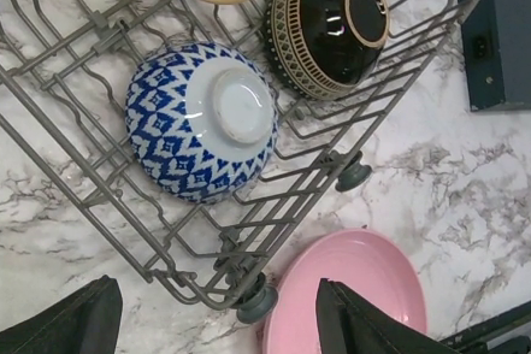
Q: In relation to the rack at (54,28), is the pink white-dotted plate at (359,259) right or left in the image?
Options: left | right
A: right
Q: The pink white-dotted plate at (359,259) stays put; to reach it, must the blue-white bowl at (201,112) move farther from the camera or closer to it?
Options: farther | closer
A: farther
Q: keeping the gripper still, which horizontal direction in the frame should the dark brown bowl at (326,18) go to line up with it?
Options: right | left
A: left
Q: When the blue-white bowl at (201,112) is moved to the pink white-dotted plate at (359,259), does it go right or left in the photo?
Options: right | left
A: right
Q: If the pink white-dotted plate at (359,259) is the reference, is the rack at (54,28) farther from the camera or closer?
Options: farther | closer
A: closer
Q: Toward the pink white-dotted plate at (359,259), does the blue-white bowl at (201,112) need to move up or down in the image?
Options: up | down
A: down
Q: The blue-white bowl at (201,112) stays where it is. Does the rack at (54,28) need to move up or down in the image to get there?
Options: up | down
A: down
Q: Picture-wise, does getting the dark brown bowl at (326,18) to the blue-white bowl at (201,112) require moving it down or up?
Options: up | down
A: down
